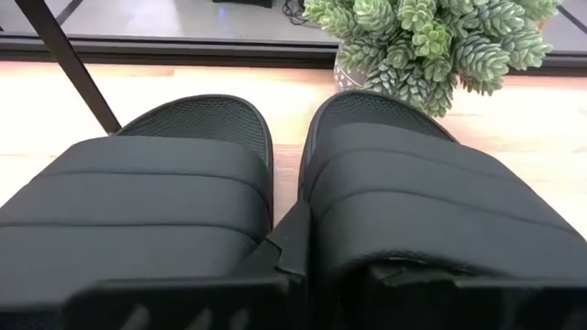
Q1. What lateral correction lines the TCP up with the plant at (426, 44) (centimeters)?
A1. It's 5.9 cm right.

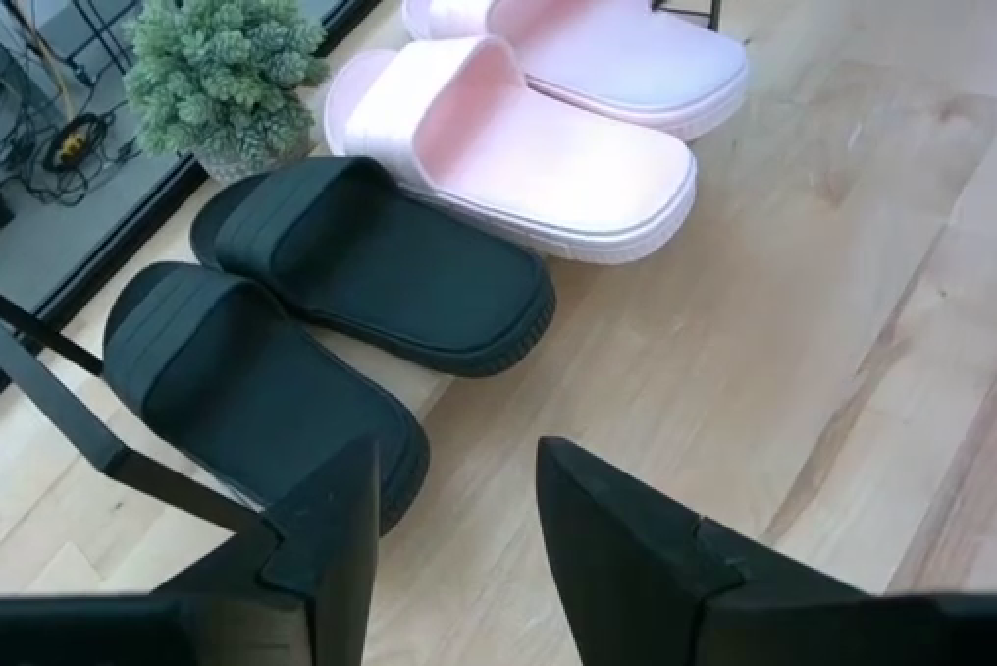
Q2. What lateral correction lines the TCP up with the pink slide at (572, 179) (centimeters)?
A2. It's 7.4 cm right.

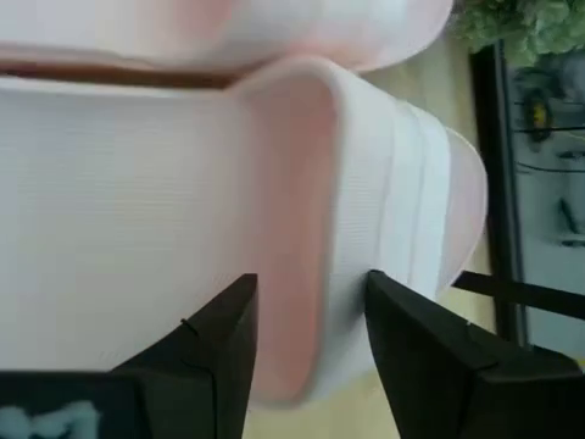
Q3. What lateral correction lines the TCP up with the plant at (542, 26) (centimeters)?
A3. It's 11.8 cm right.

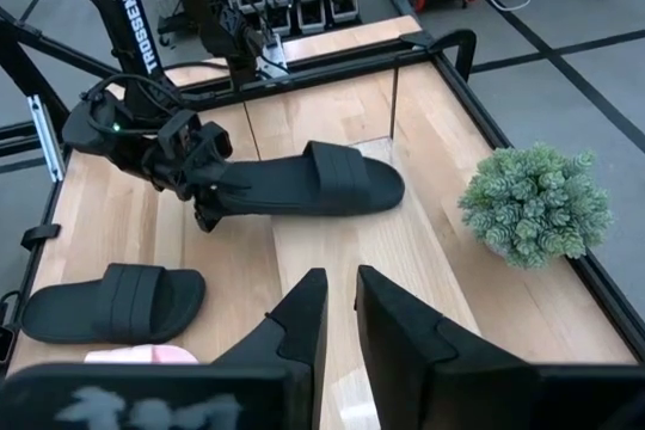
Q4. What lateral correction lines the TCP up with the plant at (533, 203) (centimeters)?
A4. It's 21.7 cm right.

